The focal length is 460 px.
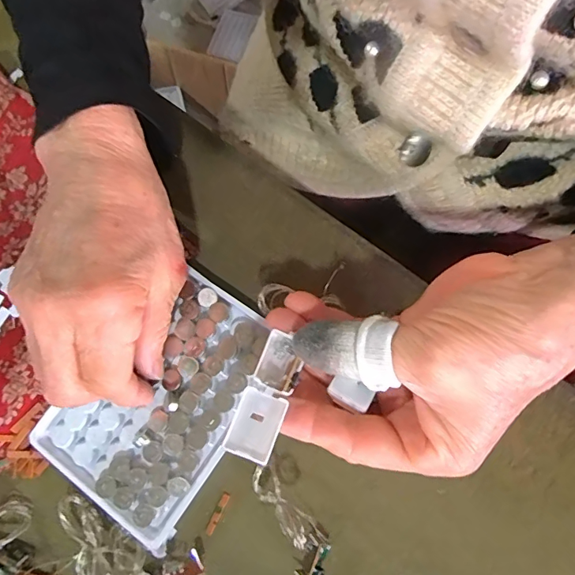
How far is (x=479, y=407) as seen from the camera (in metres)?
0.175

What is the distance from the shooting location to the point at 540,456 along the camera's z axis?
0.235 metres

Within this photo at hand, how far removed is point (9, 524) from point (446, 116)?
1.026 feet

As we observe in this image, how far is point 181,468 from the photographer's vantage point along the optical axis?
0.242 m

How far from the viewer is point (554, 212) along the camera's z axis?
290 mm

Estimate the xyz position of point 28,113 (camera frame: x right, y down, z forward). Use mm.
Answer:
(-170, -115, 305)

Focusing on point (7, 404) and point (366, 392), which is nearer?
point (366, 392)

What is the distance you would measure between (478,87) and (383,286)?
0.358 feet

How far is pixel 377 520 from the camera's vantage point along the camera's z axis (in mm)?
236

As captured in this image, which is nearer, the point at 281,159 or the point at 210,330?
the point at 210,330

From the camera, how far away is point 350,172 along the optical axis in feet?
1.113

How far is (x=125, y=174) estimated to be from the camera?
0.206m

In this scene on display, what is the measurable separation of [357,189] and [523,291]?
177mm

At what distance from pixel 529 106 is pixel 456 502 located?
0.192 meters

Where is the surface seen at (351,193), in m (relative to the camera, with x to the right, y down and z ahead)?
(0.046, -0.068, 0.335)

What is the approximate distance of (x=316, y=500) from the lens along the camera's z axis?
241mm

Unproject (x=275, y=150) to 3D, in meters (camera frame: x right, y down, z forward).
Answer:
(-0.010, -0.109, 0.369)

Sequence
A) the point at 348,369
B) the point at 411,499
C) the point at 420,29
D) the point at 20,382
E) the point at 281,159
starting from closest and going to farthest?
1. the point at 348,369
2. the point at 420,29
3. the point at 411,499
4. the point at 20,382
5. the point at 281,159

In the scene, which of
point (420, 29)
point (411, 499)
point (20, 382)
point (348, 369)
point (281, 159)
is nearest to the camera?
point (348, 369)

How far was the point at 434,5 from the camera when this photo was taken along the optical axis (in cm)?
17.4

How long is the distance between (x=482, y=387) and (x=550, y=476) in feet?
0.331

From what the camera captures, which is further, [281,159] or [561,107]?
[281,159]

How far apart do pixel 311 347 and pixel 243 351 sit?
7.1 centimetres
